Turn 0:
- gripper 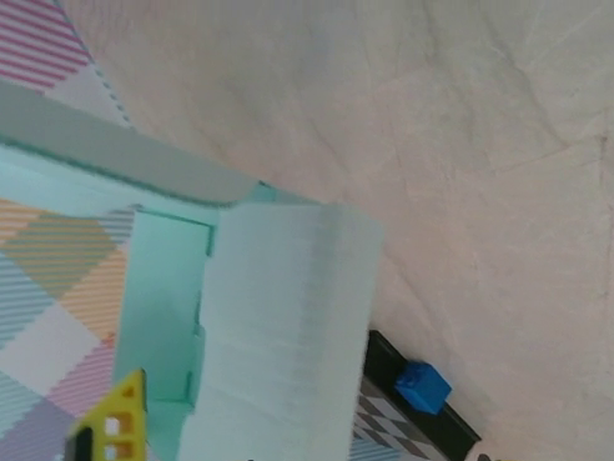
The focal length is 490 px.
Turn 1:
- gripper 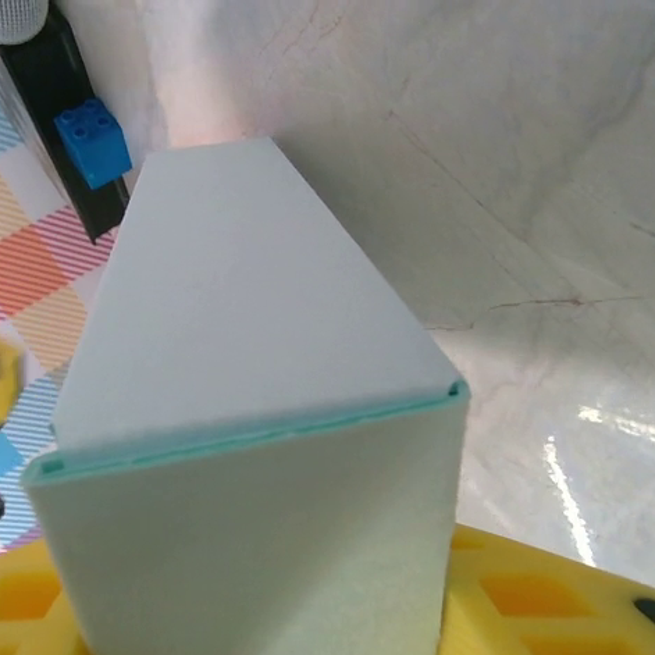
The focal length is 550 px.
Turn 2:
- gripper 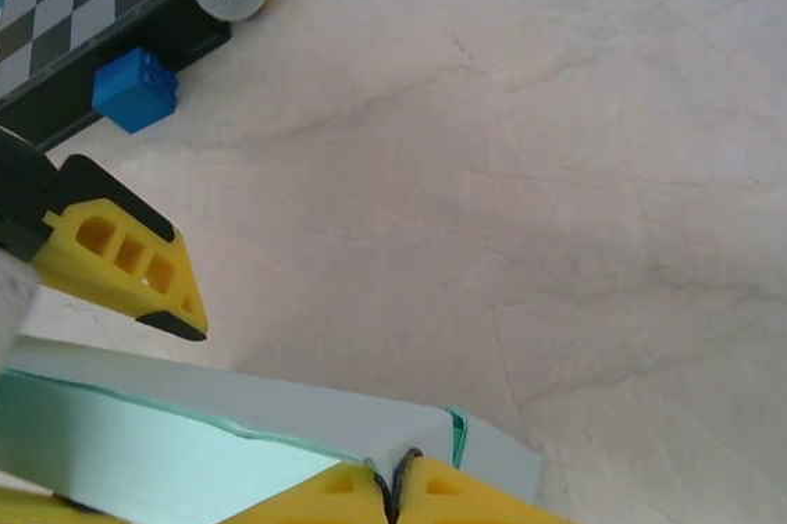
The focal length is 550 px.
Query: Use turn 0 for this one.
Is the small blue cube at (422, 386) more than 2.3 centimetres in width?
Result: yes
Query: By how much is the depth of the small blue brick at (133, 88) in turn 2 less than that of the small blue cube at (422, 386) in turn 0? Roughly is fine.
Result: 13 centimetres
